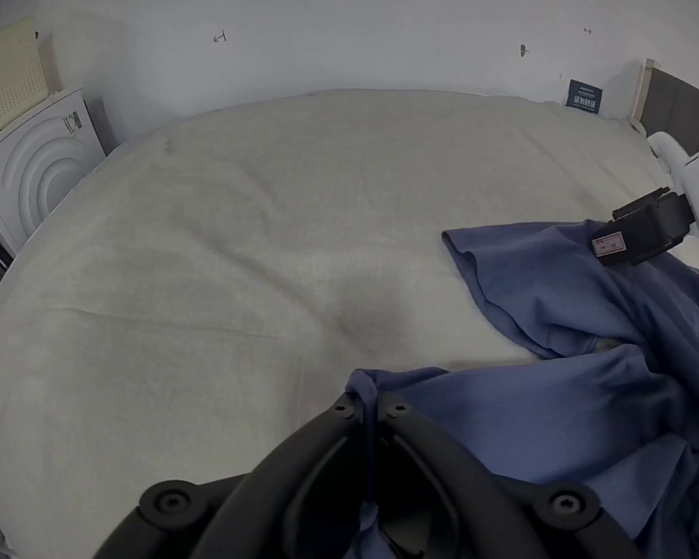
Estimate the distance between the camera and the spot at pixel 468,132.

38.4cm.

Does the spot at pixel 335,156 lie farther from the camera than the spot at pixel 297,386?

Yes.

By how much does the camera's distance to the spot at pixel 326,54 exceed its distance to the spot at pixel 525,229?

44.5cm.

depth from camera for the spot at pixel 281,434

13.6cm.

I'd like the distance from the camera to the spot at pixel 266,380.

15.7cm.

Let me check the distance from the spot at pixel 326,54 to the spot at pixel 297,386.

89.6cm.

